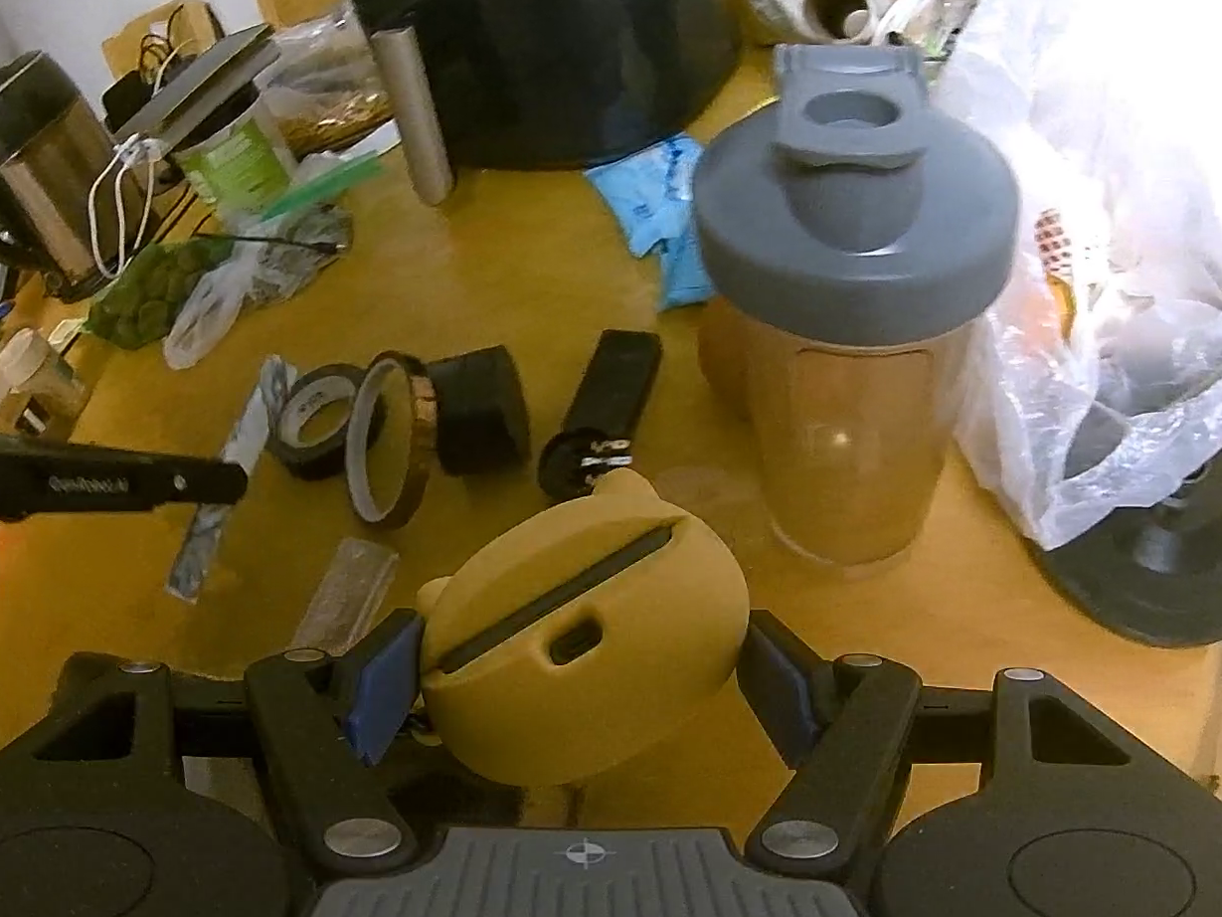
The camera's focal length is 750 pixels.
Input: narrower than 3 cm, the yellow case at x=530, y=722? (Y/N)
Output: N
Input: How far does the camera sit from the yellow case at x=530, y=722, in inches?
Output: Approx. 4.6 in
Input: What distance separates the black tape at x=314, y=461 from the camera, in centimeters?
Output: Approx. 39.0 cm
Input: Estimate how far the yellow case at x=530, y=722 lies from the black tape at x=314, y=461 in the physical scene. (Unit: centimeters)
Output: Approx. 30.7 cm
